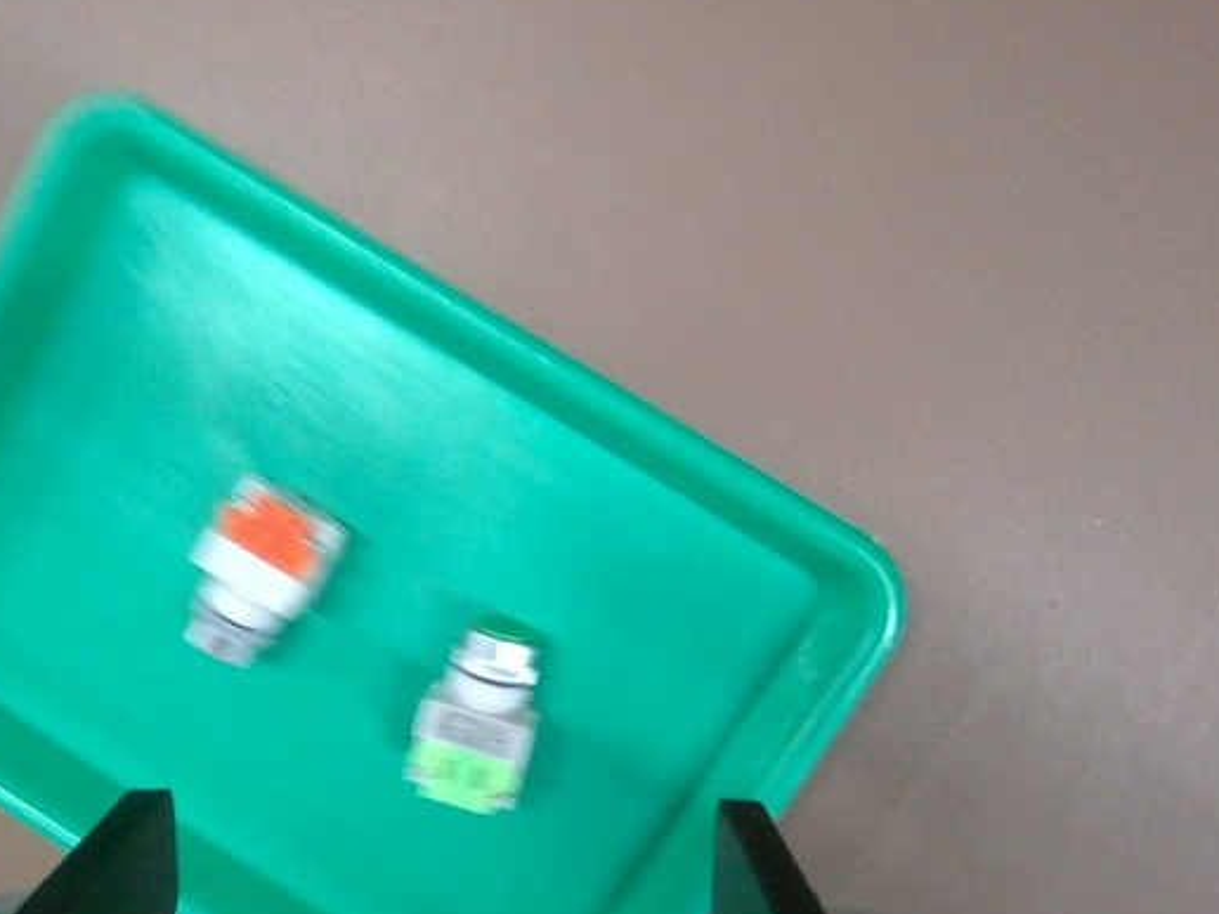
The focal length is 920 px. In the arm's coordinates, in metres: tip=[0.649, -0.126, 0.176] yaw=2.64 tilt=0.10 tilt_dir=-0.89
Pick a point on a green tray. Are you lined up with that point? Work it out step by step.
Green tray: at (173, 329)
Where the gripper would land: (512, 667)
Offset right in the picture ≈ -0.124 m
Offset up in the picture ≈ 0.120 m
Picture right, in the arm's axes = (cos(yaw), sin(yaw)) = (cos(2.64), sin(2.64)) = (-0.877, 0.481)
Picture up, in the arm's axes = (-sin(yaw), cos(yaw)) = (-0.481, -0.877)
Move = offset right × picture right + offset up × picture up = -0.124 × (-0.877, 0.481) + 0.120 × (-0.481, -0.877) = (0.051, -0.165) m
New position = tip + move = (0.649, -0.126) + (0.051, -0.165) = (0.700, -0.291) m
Length of the move = √(0.051² + (-0.165)²) = 0.173 m
Lined up (within 0.02 m)? 0.173 ≥ 0.02, so no
